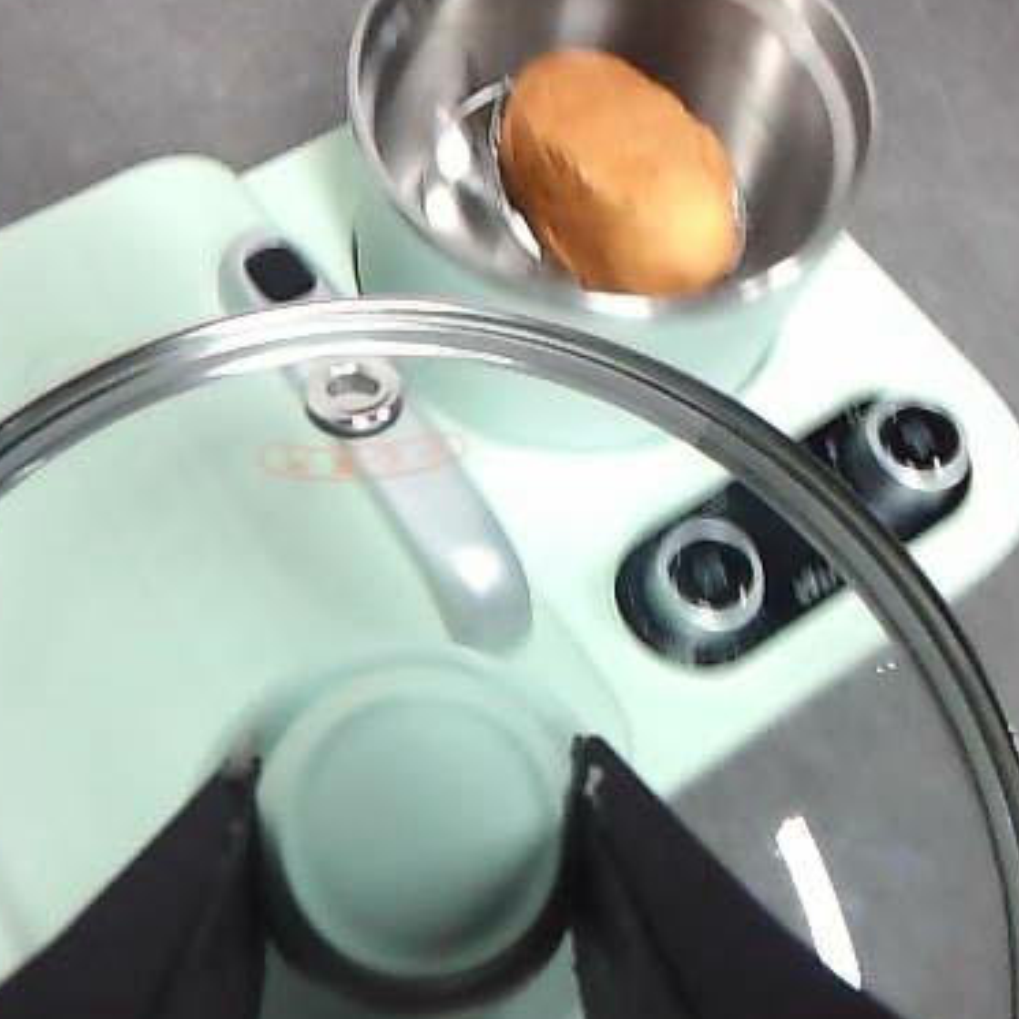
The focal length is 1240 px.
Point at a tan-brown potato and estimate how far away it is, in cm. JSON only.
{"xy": [618, 165], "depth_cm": 36.4}
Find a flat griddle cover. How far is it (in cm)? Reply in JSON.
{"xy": [45, 629], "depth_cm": 34.1}
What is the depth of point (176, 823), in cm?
10.4
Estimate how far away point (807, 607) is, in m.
0.39
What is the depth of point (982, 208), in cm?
53.6
